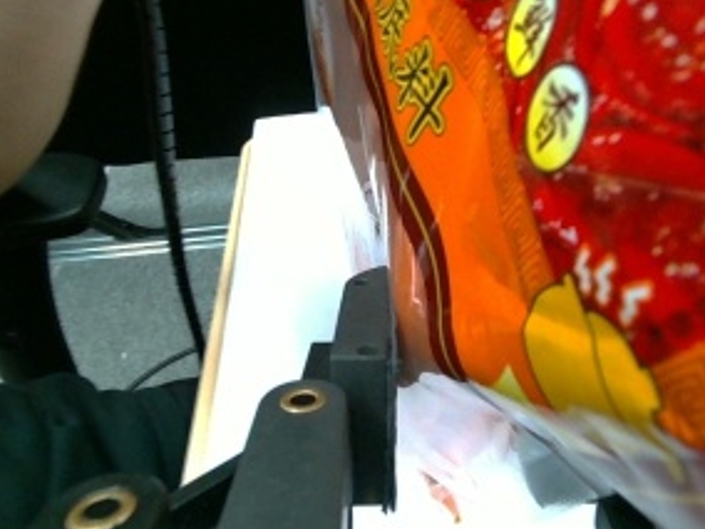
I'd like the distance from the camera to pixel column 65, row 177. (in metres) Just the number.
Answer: 0.435
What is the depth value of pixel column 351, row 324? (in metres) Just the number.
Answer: 0.089
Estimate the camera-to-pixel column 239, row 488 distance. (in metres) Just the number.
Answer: 0.058
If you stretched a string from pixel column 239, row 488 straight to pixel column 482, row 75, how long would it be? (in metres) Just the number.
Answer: 0.054
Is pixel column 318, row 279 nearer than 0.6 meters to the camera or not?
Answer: Yes.
